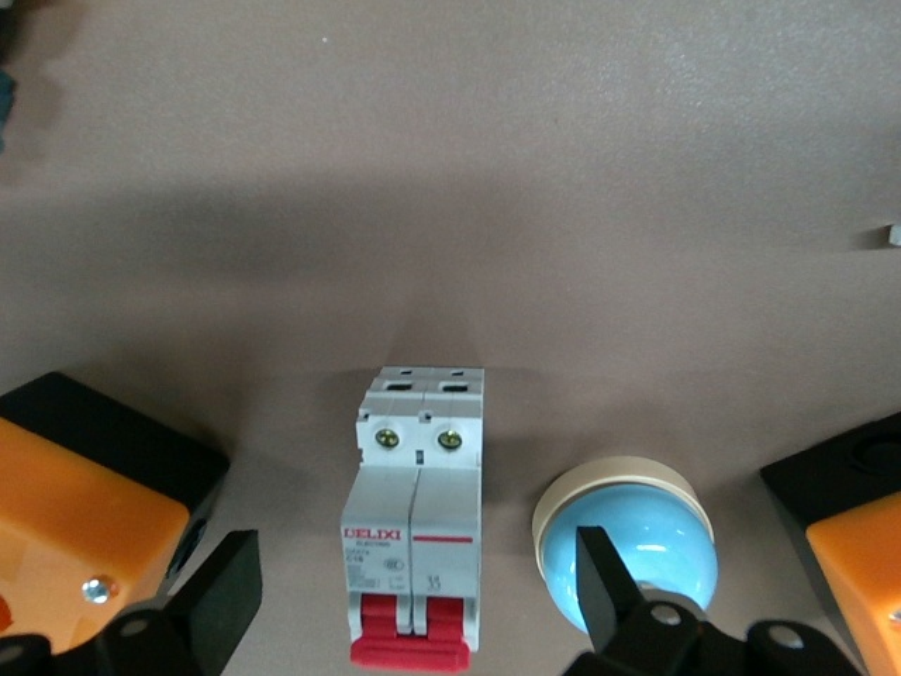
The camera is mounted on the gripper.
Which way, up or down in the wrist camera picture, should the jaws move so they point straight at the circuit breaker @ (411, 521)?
up
